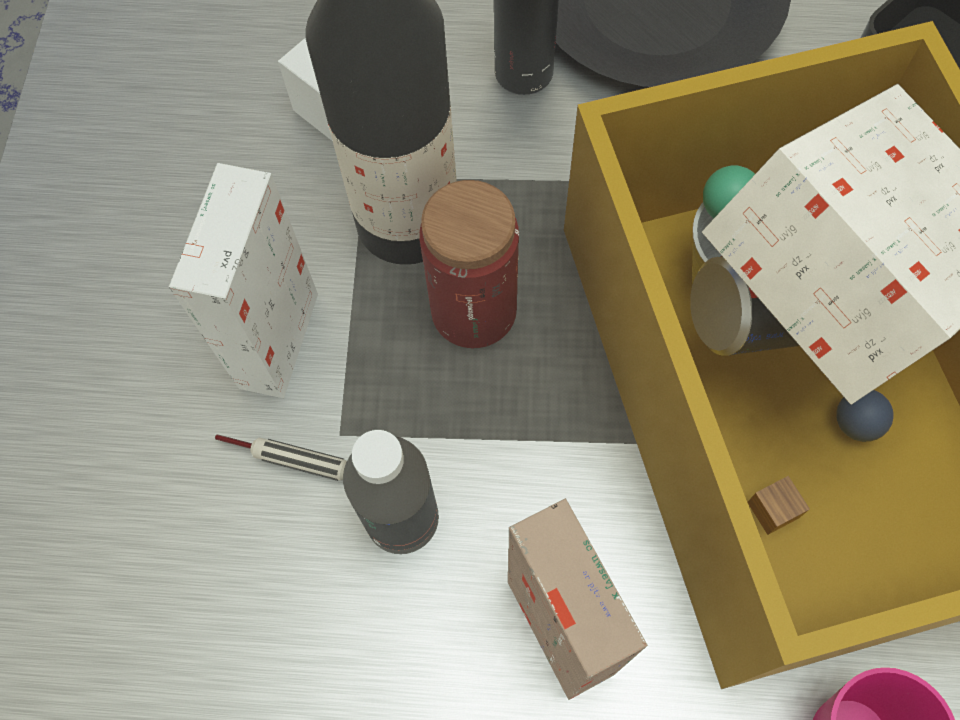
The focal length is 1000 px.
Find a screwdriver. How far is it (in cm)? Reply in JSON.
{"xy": [292, 457], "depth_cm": 74.8}
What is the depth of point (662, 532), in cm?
73.6
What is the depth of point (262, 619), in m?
0.72
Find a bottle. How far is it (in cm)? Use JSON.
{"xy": [391, 492], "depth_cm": 61.5}
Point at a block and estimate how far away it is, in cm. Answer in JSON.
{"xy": [778, 505], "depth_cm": 71.1}
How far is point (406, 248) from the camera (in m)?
0.80
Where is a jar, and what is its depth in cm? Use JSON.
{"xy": [470, 262], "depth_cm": 66.3}
